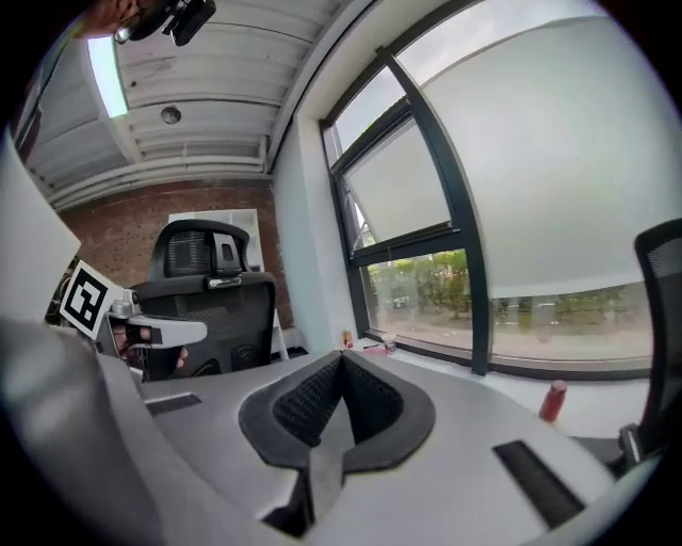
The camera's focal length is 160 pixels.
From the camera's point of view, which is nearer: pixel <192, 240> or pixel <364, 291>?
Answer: pixel <192, 240>
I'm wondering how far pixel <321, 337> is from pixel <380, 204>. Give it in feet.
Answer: 4.1
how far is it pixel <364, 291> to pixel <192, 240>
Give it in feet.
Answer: 4.1
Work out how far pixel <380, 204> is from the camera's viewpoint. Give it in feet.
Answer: 3.6
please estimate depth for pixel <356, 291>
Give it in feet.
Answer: 4.5
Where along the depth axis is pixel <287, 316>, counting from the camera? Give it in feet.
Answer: 7.1
